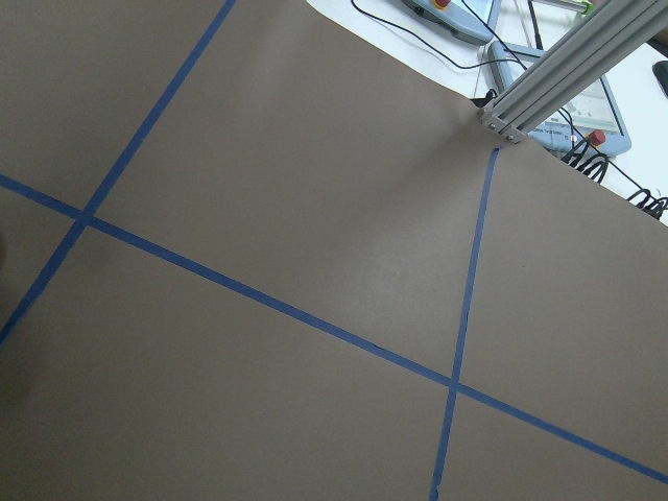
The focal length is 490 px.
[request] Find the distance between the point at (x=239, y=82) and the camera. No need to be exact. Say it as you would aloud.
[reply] Five hundred forty-nine millimetres.
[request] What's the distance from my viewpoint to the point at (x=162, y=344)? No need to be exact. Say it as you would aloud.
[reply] Four hundred seventeen millimetres.
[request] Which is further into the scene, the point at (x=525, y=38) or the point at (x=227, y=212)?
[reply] The point at (x=525, y=38).
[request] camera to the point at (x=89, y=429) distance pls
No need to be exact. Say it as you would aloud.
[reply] Three hundred seventy-four millimetres.
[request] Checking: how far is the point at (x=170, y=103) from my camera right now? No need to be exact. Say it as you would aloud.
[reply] Five hundred five millimetres.
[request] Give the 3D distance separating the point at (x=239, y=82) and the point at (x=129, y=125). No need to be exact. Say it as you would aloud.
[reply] One hundred thirty-five millimetres.
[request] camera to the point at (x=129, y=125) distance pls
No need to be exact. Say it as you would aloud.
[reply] Four hundred seventy-nine millimetres.
